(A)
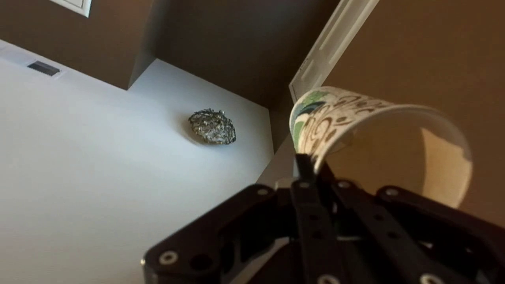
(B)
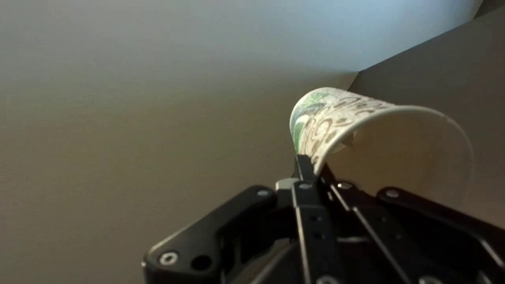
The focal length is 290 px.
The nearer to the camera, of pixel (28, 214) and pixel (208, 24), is pixel (28, 214).
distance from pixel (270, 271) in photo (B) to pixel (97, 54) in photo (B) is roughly 1.0 metres
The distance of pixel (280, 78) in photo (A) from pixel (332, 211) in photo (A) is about 2.7 metres.
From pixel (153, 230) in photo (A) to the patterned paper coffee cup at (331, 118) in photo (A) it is 1.3 metres.
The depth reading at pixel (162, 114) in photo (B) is 1.0 metres.
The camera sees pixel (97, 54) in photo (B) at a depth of 0.9 metres.
